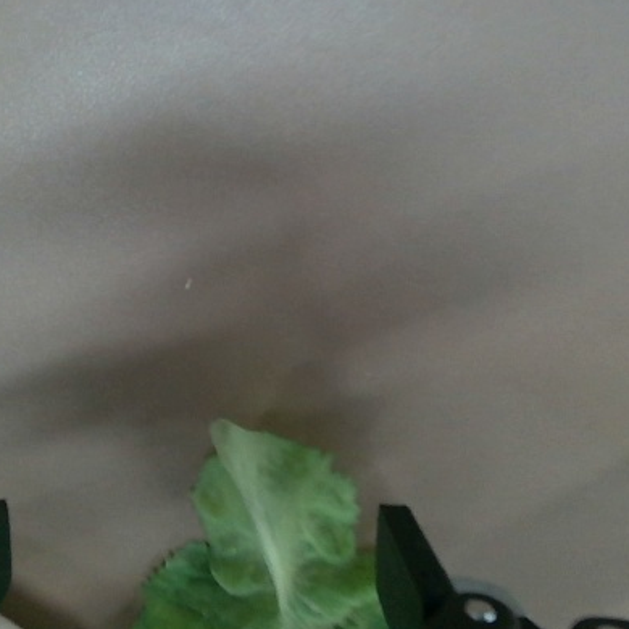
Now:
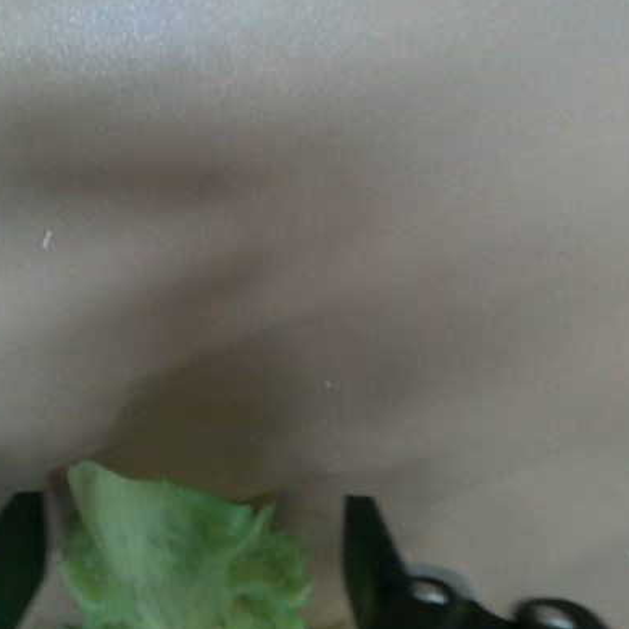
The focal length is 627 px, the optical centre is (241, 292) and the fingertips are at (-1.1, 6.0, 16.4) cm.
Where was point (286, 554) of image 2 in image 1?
[340, 484]
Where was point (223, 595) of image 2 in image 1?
[301, 512]
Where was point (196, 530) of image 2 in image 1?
[285, 465]
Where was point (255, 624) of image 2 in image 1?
[322, 533]
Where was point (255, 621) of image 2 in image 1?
[322, 531]
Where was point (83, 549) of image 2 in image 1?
[208, 481]
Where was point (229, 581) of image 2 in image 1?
[305, 502]
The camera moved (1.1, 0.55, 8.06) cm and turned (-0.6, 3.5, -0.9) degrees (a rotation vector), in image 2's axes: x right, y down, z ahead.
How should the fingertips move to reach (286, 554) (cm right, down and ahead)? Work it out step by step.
Match in image 1: (340, 484)
Lens distortion: small
Without the rotation = (340, 484) rotated by (0.6, -3.5, 0.9) degrees = (298, 477)
Disparity in y = 477 - 554 = -77 px
Pixels from centre = 477 - 292 = 185 px
Depth = (focal length * move down - pixels from centre * move ahead) / disparity = (627 * 0.55 - 185 * 8.06) / (-77) = (344.85 - 1491.1) / (-77) = -1146.25 / (-77) = 14.9 cm
Right of the camera = (x - centre x) * depth / focal length = (286 - 241) * 14.9 / 627 = 1.1 cm
Down from the camera = (y - centre y) * depth / focal length = (554 - 292) * 14.9 / 627 = 6.2 cm
From the fingertips = (right, down, depth) - fingertips = (1.1, 6.2, 14.9) - (-1.1, 6.0, 16.4) = (2.2, 0.2, -1.5) cm
If I closed now, would that point be between the fingertips? maybe
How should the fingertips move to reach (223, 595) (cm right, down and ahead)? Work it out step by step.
Match in image 1: (301, 512)
Lens distortion: small
Without the rotation = (301, 512) rotated by (0.6, -3.5, 0.9) degrees = (259, 504)
Disparity in y = 504 - 595 = -91 px
Pixels from centre = 504 - 292 = 212 px
Depth = (focal length * move down - pixels from centre * move ahead) / disparity = (627 * 0.55 - 212 * 8.06) / (-91) = (344.85 - 1708.72) / (-91) = -1363.87 / (-91) = 15.0 cm
Right of the camera = (x - centre x) * depth / focal length = (223 - 241) * 15.0 / 627 = -0.4 cm
Down from the camera = (y - centre y) * depth / focal length = (595 - 292) * 15.0 / 627 = 7.2 cm
From the fingertips = (right, down, depth) - fingertips = (-0.4, 7.2, 15.0) - (-1.1, 6.0, 16.4) = (0.7, 1.2, -1.4) cm
If I closed now, would that point be between the fingertips? maybe
